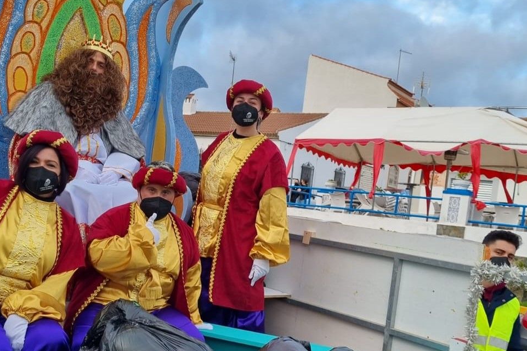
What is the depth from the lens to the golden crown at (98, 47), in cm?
337.1
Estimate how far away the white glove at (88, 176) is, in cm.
309.8
